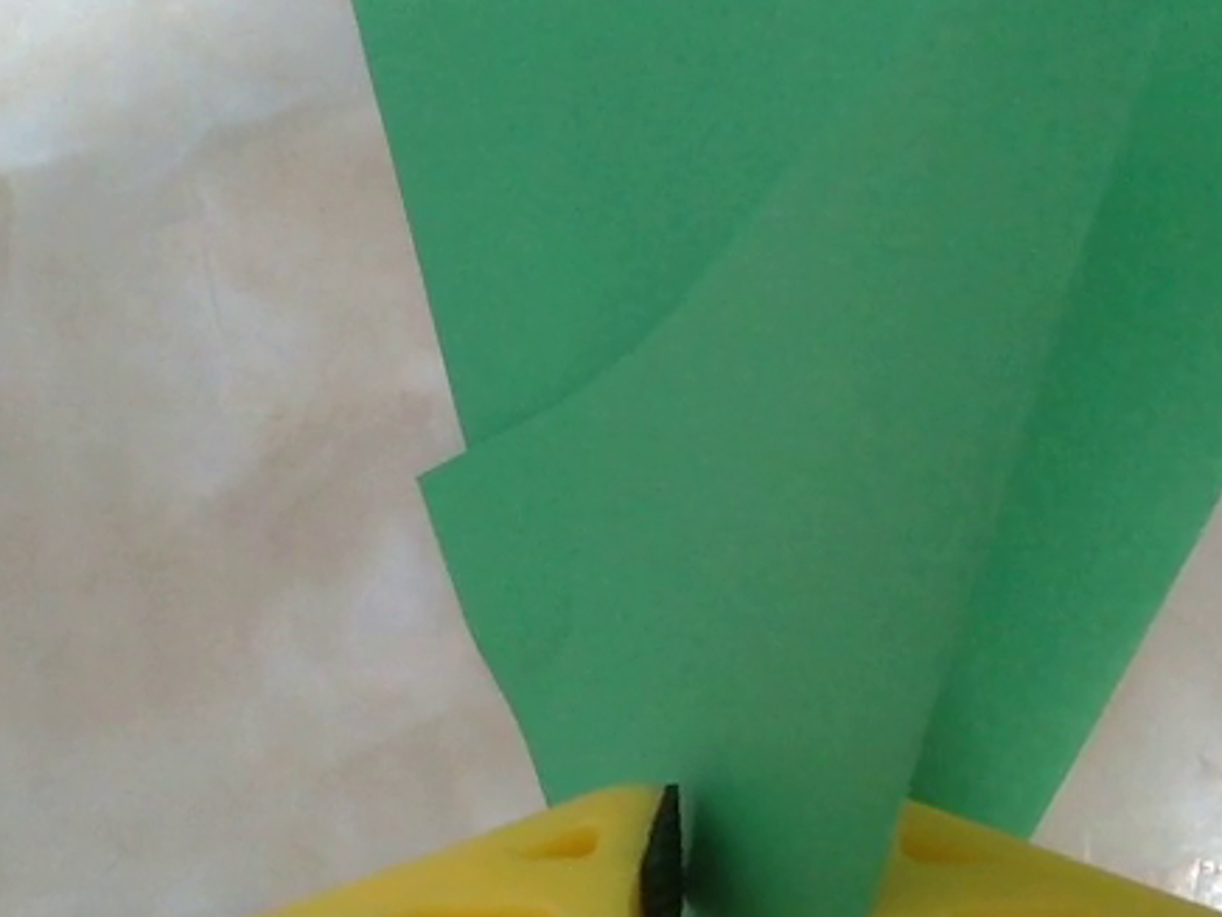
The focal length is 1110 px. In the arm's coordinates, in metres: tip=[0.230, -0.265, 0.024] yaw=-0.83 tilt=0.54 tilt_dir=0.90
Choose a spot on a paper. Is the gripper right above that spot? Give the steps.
Paper: at (797, 79)
Where the gripper would land: (766, 803)
Error right in the image ~ 0.003 m
Error up in the image ~ 0.072 m
Image right, in the arm's axes = (cos(yaw), sin(yaw)) = (cos(-0.83), sin(-0.83)) = (0.675, -0.738)
Image up, in the arm's axes = (-sin(yaw), cos(yaw)) = (0.738, 0.675)
Move = error right * image right + error up * image up = 0.003 * (0.675, -0.738) + 0.072 * (0.738, 0.675) = (0.055, 0.046) m
New position = tip + move = (0.230, -0.265) + (0.055, 0.046) = (0.285, -0.219) m
Length of the move = sqrt(0.055**2 + 0.046**2) = 0.072 m
Lined up (within 0.02 m)? 0.072 >= 0.02, so no
